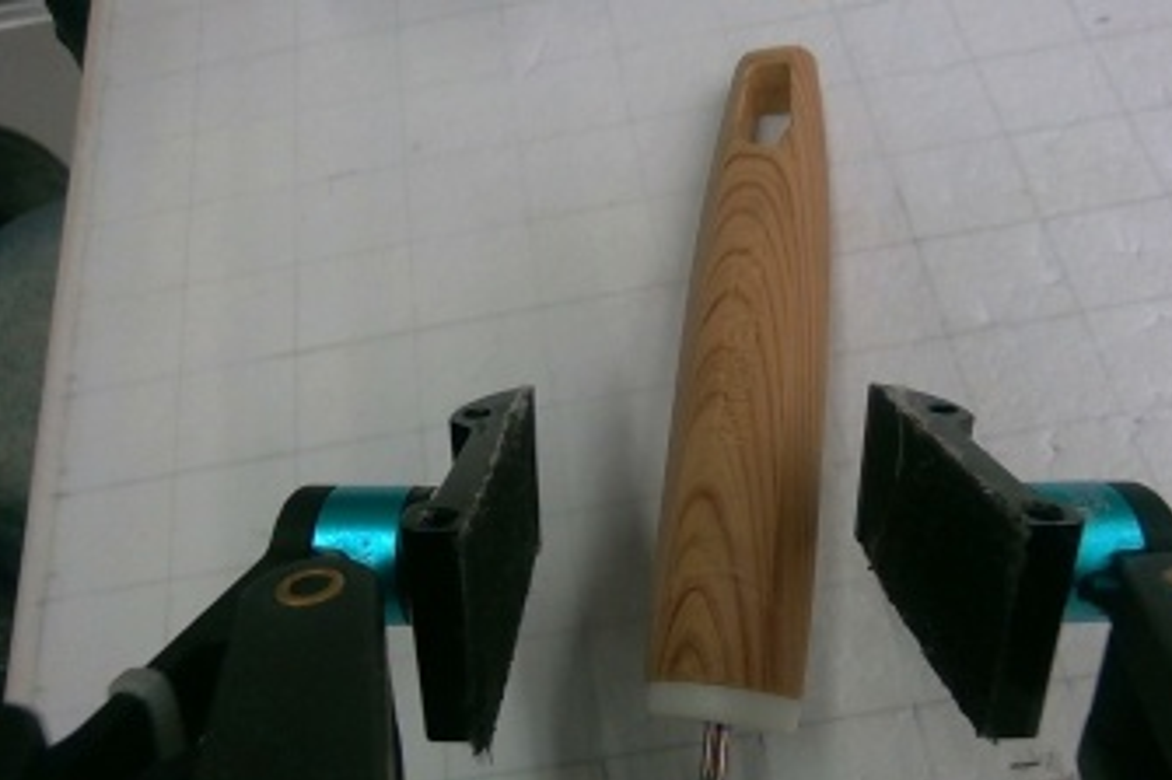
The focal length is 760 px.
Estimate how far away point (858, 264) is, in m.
0.140
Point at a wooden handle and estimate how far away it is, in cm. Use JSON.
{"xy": [739, 522], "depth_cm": 10.2}
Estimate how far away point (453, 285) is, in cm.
14.7
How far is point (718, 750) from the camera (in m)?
0.107
